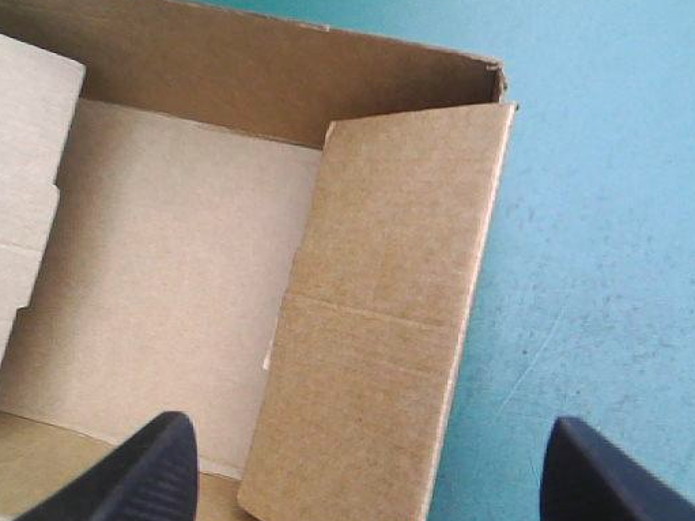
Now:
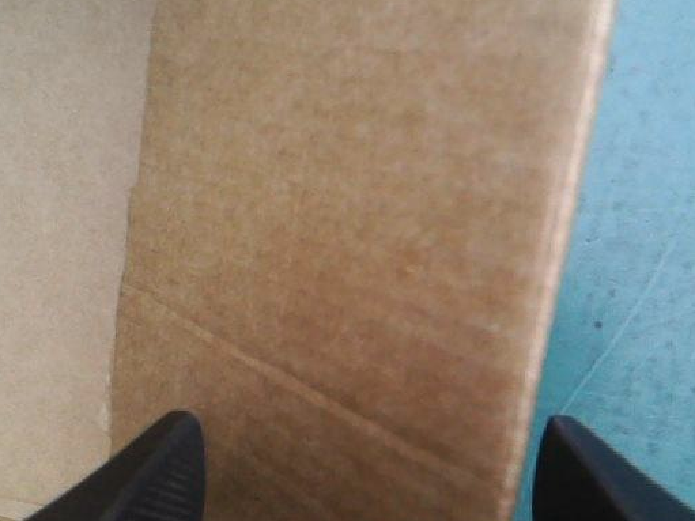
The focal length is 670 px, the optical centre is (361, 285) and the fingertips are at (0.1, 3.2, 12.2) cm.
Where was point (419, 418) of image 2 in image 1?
[430, 313]
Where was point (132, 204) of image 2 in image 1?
[296, 255]
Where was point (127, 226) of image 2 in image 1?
[291, 267]
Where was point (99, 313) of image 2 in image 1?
[268, 316]
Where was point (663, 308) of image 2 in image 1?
[559, 344]
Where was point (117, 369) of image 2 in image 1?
[278, 336]
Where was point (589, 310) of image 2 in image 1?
[520, 344]
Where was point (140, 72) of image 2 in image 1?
[308, 197]
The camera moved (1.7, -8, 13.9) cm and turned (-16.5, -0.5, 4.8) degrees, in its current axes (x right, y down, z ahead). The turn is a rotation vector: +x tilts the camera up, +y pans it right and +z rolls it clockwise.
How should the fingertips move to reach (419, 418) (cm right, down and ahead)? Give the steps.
In image 1: (430, 313)
Lens distortion: small
With the camera's turn undone = (430, 313) rotated by (16.5, 0.5, -4.8) degrees = (432, 110)
Shift in y = 110 - 418 = -308 px
Pixels from centre = 110 - 285 = -175 px
Depth = (focal length * move down - pixels from centre * move ahead) / shift = (670 * (-8) - (-175) * 13.9) / (-308) = (-5360 - (-2432.5)) / (-308) = -2927.5 / (-308) = 9.5 cm
Right of the camera = (x - centre x) * depth / focal length = (419 - 361) * 9.5 / 670 = 0.8 cm
Down from the camera = (y - centre y) * depth / focal length = (418 - 285) * 9.5 / 670 = 1.9 cm
Offset = (right, down, depth) - fingertips = (0.8, 1.9, 9.5) - (0.1, 3.2, 12.2) = (0.7, -1.3, -2.7) cm
Would closing now pinch that exact spot? no
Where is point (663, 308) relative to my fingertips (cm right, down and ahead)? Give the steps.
In image 1: (559, 344)
Lens distortion: small
With the camera's turn undone = (559, 344) rotated by (16.5, 0.5, -4.8) degrees = (566, 132)
Shift in y = 132 - 308 = -176 px
Pixels from centre = 132 - 285 = -153 px
Depth = (focal length * move down - pixels from centre * move ahead) / shift = (670 * (-8) - (-153) * 13.9) / (-176) = (-5360 - (-2126.7)) / (-176) = -3233.3 / (-176) = 18.4 cm
Right of the camera = (x - centre x) * depth / focal length = (663 - 361) * 18.4 / 670 = 8.3 cm
Down from the camera = (y - centre y) * depth / focal length = (308 - 285) * 18.4 / 670 = 0.6 cm
Offset = (right, down, depth) - fingertips = (8.3, 0.6, 18.4) - (0.1, 3.2, 12.2) = (8.2, -2.6, 6.2) cm
Would closing now pinch that exact spot? no
